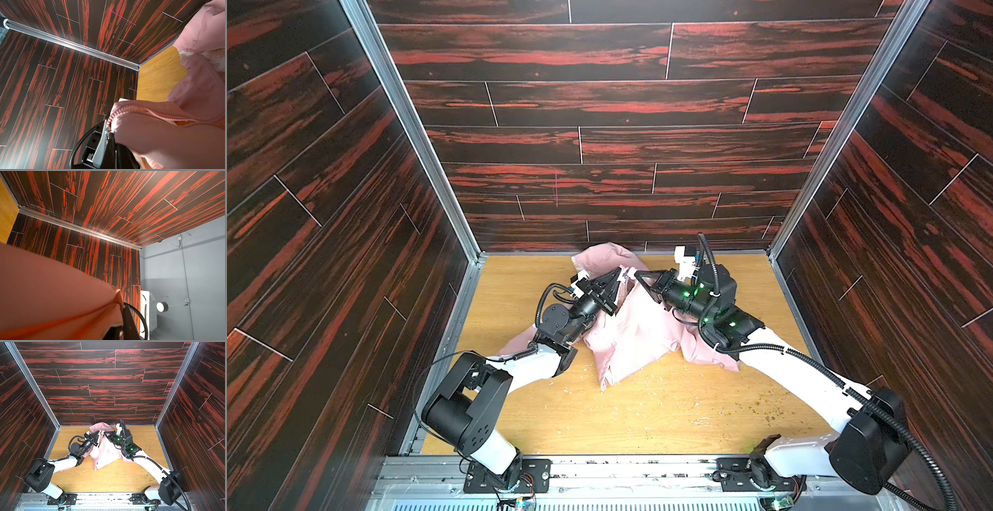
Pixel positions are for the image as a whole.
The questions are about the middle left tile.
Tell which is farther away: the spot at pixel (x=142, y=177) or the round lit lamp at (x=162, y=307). The round lit lamp at (x=162, y=307).
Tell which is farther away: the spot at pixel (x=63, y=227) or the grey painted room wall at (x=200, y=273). The grey painted room wall at (x=200, y=273).
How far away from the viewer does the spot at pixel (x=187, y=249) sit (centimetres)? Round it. About 232 cm.
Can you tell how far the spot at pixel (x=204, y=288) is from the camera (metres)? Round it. About 1.90 m.
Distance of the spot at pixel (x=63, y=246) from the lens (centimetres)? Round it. About 68 cm.
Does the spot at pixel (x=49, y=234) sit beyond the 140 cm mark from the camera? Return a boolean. False
